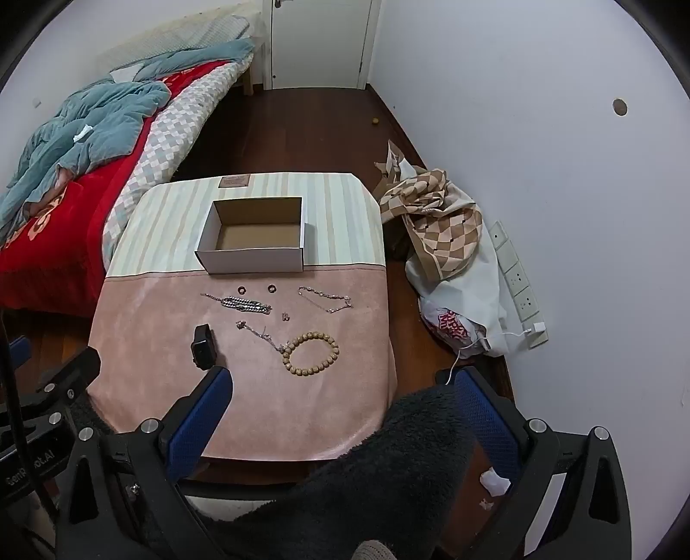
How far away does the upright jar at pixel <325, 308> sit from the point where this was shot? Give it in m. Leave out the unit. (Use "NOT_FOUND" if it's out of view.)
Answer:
NOT_FOUND
Give a pixel on a small table, and its distance along the optical axis in m. (Use "NOT_FOUND" if it's out of view.)
Answer:
<142, 323>, 0.382 m
Going by depth from the camera, is the spot at pixel <292, 427> the nearer one relative to the spot at pixel <268, 313>? Yes or no?
Answer:
yes
From the camera's point of view, is the spot at pixel <432, 406> or the small earring at pixel <286, 317> farther away? (Use "NOT_FOUND" if it's out of view.)
Answer:
small earring at pixel <286, 317>
How far apart are the spot at pixel <254, 313> and the spot at pixel <144, 401> in real space, point to point? Give it in m. Leave out the unit.
Answer:
0.254
